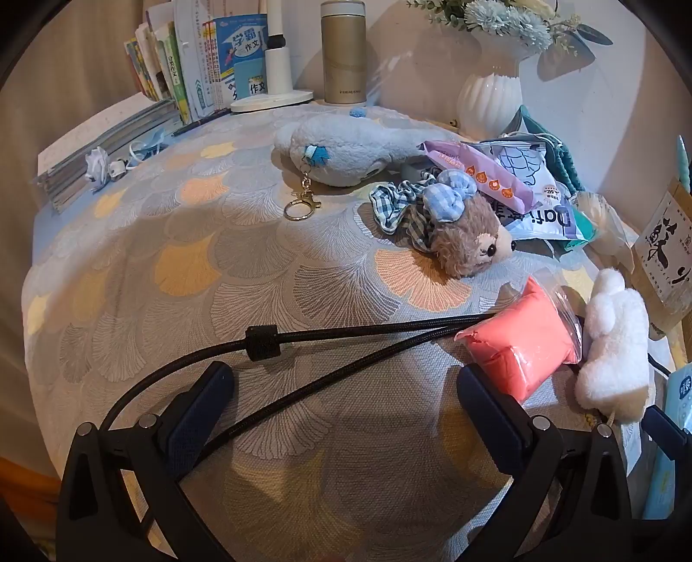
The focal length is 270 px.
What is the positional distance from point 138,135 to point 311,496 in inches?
20.86

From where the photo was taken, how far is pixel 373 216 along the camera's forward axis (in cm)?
16.6

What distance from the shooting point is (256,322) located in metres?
0.12

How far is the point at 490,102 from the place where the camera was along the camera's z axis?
0.22m

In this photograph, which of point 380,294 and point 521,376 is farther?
point 380,294

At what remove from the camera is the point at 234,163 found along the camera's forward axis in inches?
8.48

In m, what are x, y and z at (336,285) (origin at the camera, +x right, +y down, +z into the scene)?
(-0.003, -0.001, 0.132)

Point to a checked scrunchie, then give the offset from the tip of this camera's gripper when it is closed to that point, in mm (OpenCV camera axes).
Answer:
(398,208), offset (33, -81, 18)

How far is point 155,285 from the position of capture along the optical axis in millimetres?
129

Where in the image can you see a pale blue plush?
(346, 151)

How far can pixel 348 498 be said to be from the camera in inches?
2.89

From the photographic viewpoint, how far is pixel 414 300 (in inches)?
4.99

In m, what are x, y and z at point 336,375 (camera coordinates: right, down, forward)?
(-0.002, 0.036, 0.102)

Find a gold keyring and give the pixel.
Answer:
(301,203)

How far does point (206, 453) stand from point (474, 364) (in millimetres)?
115

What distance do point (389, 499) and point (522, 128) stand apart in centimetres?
37.3

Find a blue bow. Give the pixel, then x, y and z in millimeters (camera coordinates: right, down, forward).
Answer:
[445, 201], at (48, -40, 114)

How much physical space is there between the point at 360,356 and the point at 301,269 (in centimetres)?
5.6

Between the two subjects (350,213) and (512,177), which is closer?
(512,177)

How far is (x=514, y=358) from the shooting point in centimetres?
8.3

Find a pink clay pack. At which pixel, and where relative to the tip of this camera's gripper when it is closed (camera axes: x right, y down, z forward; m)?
(519, 342), offset (0.070, -0.013, -0.044)

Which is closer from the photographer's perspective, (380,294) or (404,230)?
(380,294)
